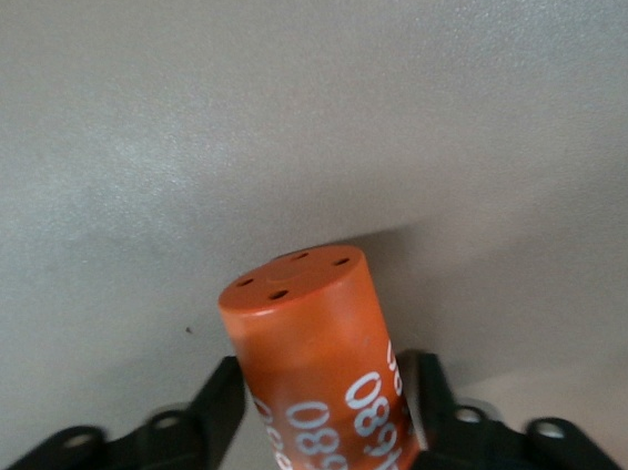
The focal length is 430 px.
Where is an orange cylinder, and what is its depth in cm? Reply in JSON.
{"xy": [304, 323], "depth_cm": 11.2}
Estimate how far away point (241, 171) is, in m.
0.144
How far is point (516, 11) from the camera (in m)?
0.128
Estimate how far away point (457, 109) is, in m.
0.135
